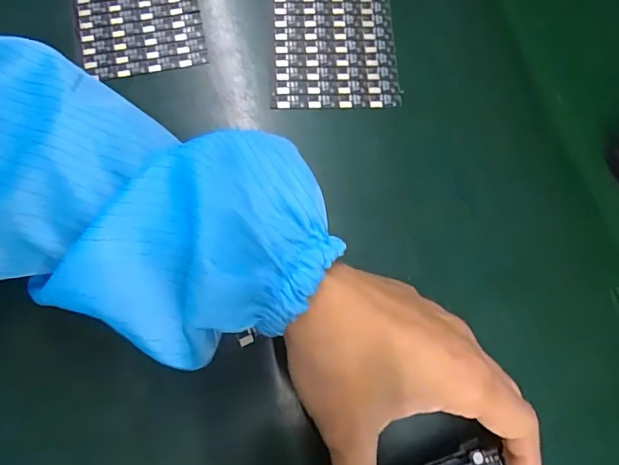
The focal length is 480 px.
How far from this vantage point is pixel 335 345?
7.92 inches

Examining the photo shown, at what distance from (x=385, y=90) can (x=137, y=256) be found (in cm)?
19.1

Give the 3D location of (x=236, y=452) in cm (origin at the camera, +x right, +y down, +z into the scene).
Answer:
(-4.0, 11.8, 27.1)

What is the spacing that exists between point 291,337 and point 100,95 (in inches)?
5.57

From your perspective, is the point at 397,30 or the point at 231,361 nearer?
the point at 231,361

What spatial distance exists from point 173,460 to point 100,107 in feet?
0.620

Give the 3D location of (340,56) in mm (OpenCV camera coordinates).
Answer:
(20, -116, 311)

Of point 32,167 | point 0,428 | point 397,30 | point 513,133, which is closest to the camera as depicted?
point 32,167

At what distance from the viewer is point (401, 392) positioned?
0.684ft

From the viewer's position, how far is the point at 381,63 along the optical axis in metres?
0.313

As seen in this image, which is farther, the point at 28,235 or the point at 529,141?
the point at 529,141

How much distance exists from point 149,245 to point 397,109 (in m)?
0.181

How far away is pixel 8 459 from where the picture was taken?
0.820 ft

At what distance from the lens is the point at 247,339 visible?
273mm

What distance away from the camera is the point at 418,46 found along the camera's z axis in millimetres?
640

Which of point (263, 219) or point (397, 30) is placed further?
point (397, 30)

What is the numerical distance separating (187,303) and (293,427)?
0.396 feet

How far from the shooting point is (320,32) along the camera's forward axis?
31.3cm

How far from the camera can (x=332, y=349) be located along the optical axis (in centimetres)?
20.1

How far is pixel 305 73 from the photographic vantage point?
1.006 feet

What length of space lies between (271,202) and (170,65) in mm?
149

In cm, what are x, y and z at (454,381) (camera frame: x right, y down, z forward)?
(5.8, 6.0, 20.7)

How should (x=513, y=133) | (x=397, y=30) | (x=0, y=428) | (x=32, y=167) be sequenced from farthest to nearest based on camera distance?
(x=397, y=30)
(x=513, y=133)
(x=0, y=428)
(x=32, y=167)
